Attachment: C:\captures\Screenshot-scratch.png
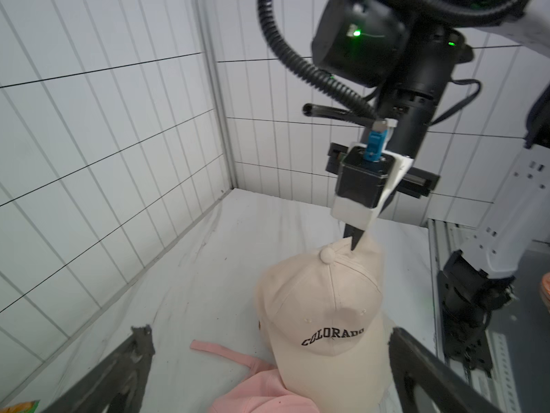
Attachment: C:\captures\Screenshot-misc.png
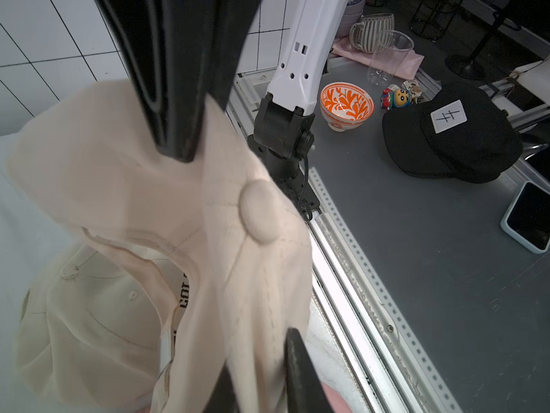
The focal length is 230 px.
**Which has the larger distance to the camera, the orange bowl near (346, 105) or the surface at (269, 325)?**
The orange bowl near (346, 105), I'd say.

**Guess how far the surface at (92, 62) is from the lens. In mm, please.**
Depth: 443 mm.

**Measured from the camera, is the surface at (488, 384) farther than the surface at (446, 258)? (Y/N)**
N

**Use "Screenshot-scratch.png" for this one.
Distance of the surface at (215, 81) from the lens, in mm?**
It's roughly 777 mm from the lens.

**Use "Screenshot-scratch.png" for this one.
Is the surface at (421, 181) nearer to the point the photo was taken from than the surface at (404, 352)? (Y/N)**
N

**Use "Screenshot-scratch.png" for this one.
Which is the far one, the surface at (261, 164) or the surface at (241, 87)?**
The surface at (261, 164), I'd say.

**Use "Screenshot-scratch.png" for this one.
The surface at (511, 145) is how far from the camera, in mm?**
About 553 mm from the camera.

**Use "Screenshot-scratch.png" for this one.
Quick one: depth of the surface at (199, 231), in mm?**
730 mm or so.

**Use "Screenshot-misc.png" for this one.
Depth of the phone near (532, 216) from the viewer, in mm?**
Maybe 438 mm.

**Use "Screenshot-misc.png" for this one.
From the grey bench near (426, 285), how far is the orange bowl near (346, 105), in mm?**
The distance is about 361 mm.

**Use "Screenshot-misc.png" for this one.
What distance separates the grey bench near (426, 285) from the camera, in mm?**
Estimated at 373 mm.

